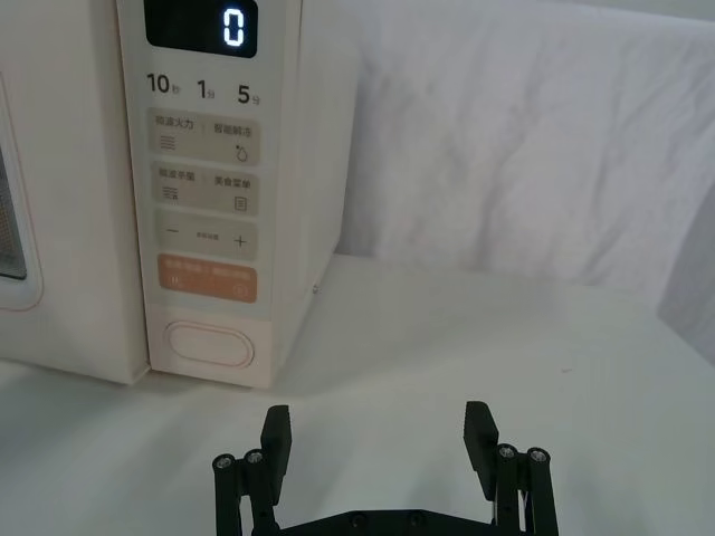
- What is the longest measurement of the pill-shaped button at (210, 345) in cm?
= 5.3
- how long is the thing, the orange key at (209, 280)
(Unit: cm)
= 5.7
